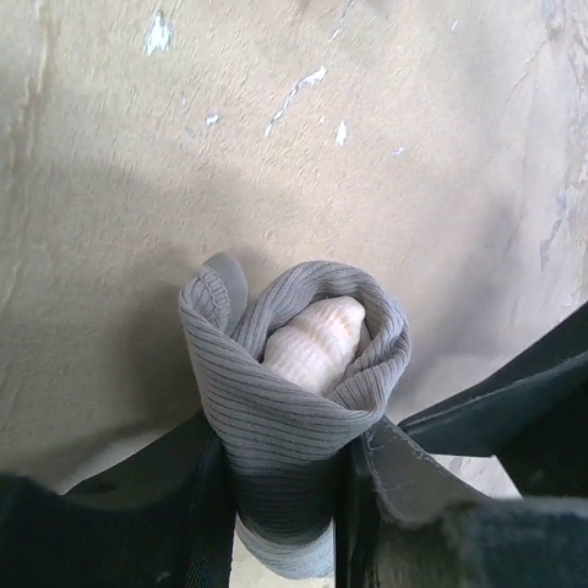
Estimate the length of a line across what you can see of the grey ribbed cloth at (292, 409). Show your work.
Physical span ≈ 3.7 cm
Endpoints: (214, 429), (394, 384)
Apparent span = √((394 - 214)² + (429 - 384)²) = 186 px
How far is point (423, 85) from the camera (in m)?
0.204
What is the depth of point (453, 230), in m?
0.260
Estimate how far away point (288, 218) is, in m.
0.164
